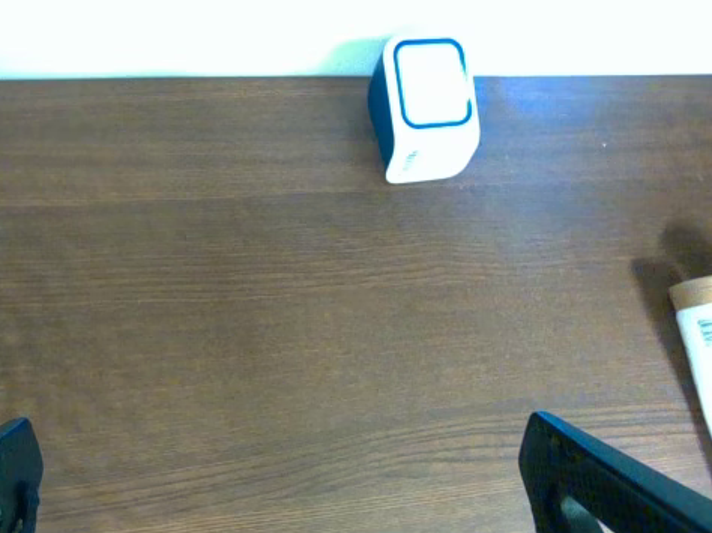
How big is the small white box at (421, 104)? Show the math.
Real span ≈ 13.7 cm
Edges: (413, 38), (432, 180)
Span in the image = sqrt((432 - 413)^2 + (180 - 38)^2) = 143 px
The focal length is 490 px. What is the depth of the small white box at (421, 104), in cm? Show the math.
Depth = focal length * real span / span in the image = 490 * 13.7 / 143 = 46.9 cm
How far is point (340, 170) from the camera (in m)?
0.507
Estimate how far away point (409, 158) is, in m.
0.472
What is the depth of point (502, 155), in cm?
54.1
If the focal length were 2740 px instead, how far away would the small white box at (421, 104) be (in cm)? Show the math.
Depth = focal length * real span / span in the image = 2740 * 13.7 / 143 = 262.5 cm
